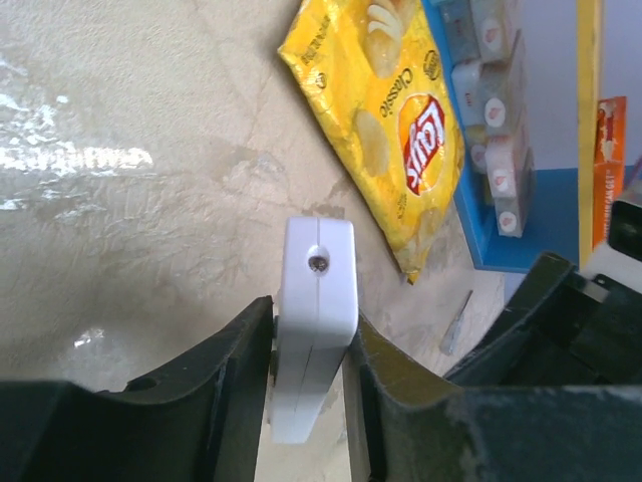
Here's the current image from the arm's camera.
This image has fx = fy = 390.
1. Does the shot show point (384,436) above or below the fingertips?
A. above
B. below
B.
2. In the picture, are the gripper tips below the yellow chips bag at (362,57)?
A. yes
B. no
A.
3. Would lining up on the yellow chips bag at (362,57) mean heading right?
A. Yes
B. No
A.
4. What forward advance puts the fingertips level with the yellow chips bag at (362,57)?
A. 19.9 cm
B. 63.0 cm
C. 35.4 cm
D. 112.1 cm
A.
